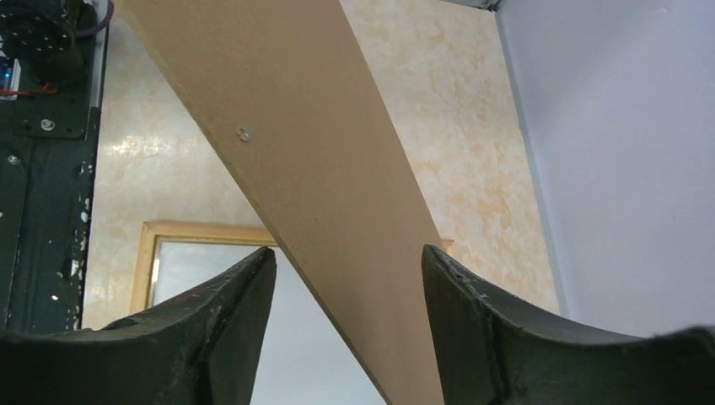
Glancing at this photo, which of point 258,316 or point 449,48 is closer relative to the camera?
point 258,316

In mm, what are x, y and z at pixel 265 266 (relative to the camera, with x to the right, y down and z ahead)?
(-33, 22, 132)

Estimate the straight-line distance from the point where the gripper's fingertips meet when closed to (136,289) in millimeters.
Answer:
386

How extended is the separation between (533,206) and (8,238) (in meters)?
0.76

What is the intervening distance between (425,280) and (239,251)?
1.257ft

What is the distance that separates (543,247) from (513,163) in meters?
0.16

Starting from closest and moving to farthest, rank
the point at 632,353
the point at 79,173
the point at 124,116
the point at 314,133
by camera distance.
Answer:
the point at 632,353 < the point at 314,133 < the point at 79,173 < the point at 124,116

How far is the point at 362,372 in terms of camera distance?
1.617 feet

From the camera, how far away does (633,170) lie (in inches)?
21.60

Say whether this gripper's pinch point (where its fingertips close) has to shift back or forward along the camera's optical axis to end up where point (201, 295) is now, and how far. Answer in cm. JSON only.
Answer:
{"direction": "back", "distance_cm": 5.5}

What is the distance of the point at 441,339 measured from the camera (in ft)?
0.40

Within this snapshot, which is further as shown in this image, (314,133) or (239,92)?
(314,133)

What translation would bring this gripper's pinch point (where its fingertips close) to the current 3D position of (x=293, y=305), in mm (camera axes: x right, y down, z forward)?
(-82, 114, 338)

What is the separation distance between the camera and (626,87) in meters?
0.56

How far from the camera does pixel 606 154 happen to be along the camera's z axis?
1.929 feet

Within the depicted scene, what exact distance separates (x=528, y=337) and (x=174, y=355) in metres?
0.07

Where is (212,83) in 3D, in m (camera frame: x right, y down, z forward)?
(-0.037, -0.031, 0.091)

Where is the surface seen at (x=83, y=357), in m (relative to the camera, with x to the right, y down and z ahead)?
(-0.034, 0.019, 0.045)

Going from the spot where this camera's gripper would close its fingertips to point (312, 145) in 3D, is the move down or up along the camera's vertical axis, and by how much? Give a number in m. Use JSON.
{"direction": "up", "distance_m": 0.043}

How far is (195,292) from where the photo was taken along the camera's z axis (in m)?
0.10

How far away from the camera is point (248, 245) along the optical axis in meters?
0.49

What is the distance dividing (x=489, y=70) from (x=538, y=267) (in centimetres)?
39.4

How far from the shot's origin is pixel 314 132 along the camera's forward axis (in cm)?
14.6

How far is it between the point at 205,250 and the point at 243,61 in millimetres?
405

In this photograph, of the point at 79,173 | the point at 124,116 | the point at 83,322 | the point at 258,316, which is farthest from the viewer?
the point at 124,116

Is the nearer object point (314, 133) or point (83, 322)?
point (314, 133)

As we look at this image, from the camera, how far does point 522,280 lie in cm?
61.9
